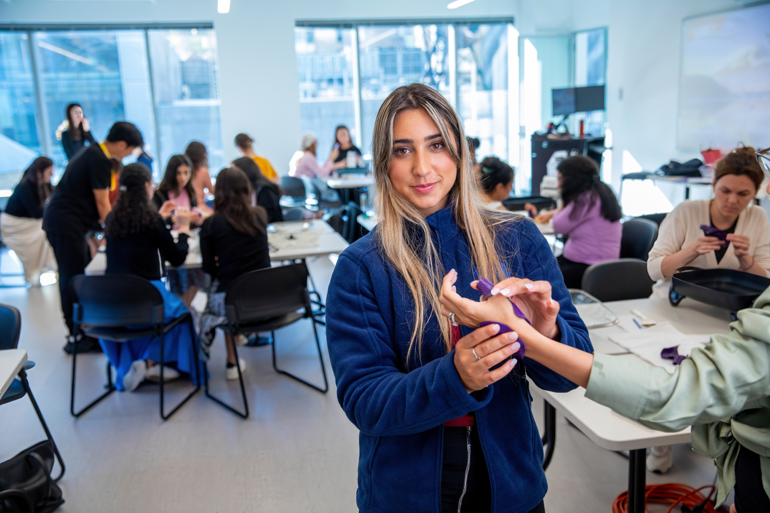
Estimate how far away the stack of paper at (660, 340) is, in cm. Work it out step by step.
Edges: (609, 338), (710, 335)
True size ~ 33.6 cm
Apparent size = sqrt((710 - 609)**2 + (338 - 335)**2) = 101 px
Focal length ~ 560 px
Depth = focal length * true size / apparent size = 560 * 33.6 / 101 = 186.3 cm
